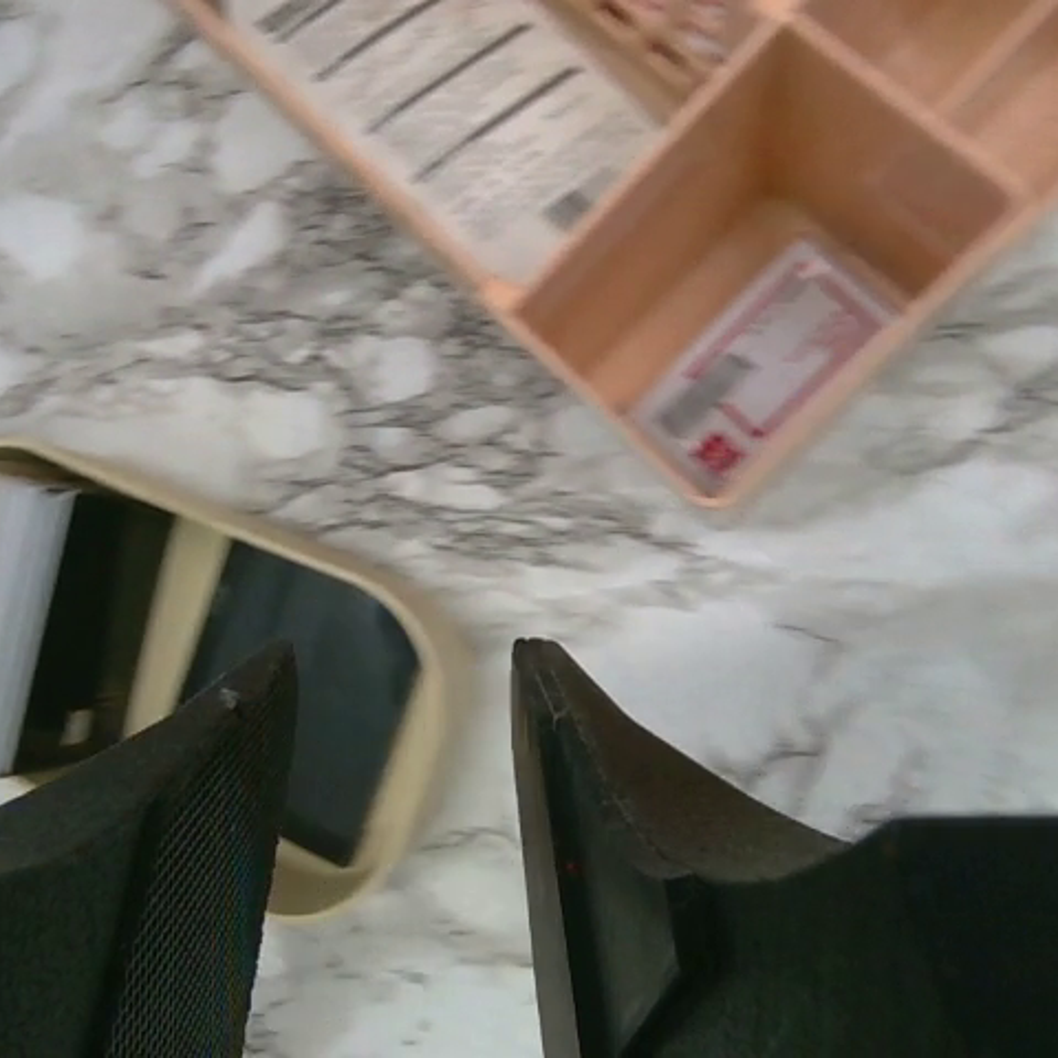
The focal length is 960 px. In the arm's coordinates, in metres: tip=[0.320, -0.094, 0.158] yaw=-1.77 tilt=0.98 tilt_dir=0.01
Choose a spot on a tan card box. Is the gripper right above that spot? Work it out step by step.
Tan card box: at (878, 131)
Spot straight below the gripper: (562, 636)
Error right in the picture ~ 0.081 m
Error up in the picture ~ 0.107 m
Picture right, in the arm's axes = (cos(yaw), sin(yaw)) = (cos(-1.77), sin(-1.77)) = (-0.198, -0.980)
Picture up, in the arm's axes = (-sin(yaw), cos(yaw)) = (0.980, -0.198)
Move = error right * picture right + error up * picture up = 0.081 * (-0.198, -0.980) + 0.107 * (0.980, -0.198) = (0.089, -0.101) m
Target = tip + move = (0.320, -0.094) + (0.089, -0.101) = (0.409, -0.195) m
Length of the move = sqrt(0.089**2 + (-0.101)**2) = 0.135 m
Lined up (within 0.02 m)? 0.135 >= 0.02, so no
